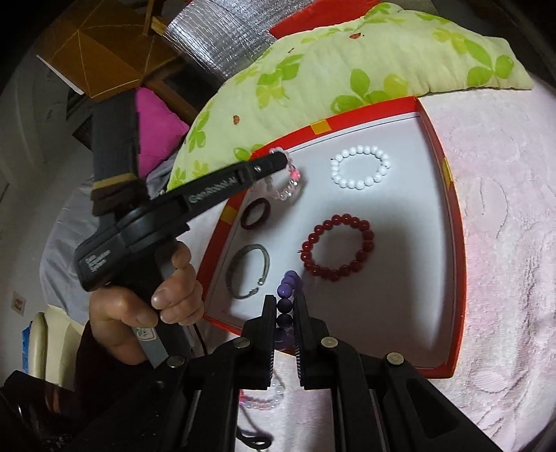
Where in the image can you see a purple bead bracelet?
(288,283)

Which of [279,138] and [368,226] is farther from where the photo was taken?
[279,138]

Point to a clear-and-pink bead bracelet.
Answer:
(287, 181)

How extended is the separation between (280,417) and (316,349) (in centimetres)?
11.8

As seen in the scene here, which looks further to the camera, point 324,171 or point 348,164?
point 324,171

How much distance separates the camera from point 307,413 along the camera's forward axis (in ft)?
0.41

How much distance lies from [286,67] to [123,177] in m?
0.33

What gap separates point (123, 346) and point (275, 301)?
0.13 m

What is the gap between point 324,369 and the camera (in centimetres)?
7.1

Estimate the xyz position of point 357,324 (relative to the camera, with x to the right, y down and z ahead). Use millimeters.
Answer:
(54, 57, 139)

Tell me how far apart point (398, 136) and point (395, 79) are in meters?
0.10

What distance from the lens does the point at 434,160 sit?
15.1 cm

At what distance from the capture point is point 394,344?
11.6 centimetres

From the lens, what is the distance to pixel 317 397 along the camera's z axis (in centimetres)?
13.0

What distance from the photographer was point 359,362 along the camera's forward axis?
2.65 inches

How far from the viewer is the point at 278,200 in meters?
0.26

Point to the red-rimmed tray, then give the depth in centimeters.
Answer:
(455, 223), 10.9 centimeters

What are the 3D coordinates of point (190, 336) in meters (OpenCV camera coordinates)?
(-0.073, 0.073, 0.149)

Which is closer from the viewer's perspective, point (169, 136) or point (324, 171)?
point (324, 171)

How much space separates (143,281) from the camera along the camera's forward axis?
0.12 metres
